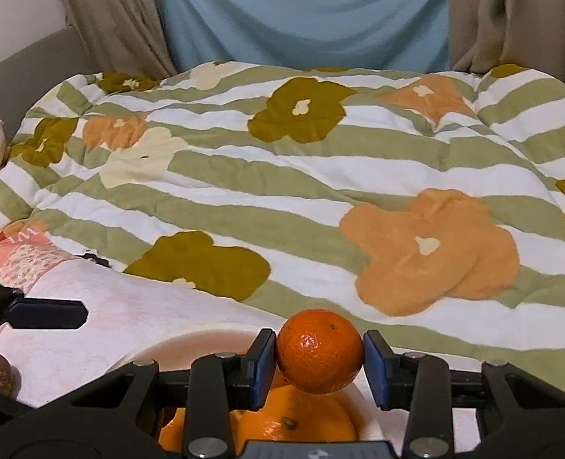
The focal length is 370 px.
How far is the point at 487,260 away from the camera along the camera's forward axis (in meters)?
0.474

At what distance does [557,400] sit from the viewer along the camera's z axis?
6.1cm

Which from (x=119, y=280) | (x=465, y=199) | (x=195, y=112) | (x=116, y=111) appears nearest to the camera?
(x=119, y=280)

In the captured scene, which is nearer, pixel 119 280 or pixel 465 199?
pixel 119 280

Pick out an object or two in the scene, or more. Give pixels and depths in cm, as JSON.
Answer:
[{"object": "blue sheet", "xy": [296, 0], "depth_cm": 118.9}, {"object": "pale pink patterned cloth", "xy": [120, 302], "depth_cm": 32.1}, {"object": "small orange mandarin", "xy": [320, 358], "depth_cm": 12.3}, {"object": "bowl", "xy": [190, 343], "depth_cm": 24.0}, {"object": "oranges", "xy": [291, 423], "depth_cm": 16.0}]

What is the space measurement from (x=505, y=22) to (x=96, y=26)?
61.29 inches

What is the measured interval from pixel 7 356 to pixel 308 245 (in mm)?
440

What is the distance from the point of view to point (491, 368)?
0.270 ft

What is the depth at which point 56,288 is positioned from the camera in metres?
0.350

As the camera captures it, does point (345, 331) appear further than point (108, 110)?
No

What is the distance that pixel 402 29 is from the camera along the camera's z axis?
1.129m

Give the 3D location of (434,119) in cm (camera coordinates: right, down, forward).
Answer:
(34.6, -25.8, 79.5)

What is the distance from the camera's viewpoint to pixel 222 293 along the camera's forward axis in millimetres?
542

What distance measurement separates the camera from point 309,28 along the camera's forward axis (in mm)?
1246

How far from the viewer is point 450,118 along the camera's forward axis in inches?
30.80

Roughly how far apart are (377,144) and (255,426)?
0.597 meters

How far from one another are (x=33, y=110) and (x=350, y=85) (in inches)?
44.65

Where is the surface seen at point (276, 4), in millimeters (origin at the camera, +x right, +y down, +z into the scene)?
(-40, -841, 1226)
